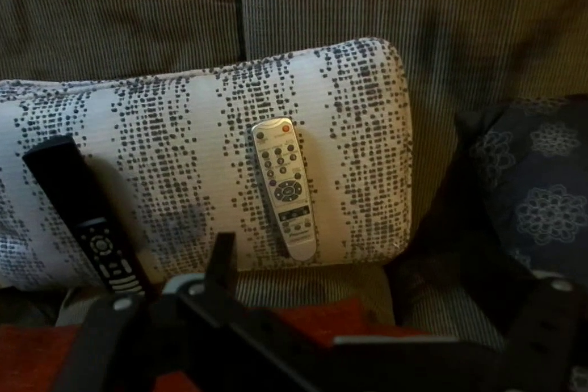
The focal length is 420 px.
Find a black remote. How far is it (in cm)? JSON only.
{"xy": [54, 160], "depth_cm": 44.3}
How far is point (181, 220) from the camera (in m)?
0.488
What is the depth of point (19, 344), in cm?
45.6
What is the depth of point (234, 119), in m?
0.456
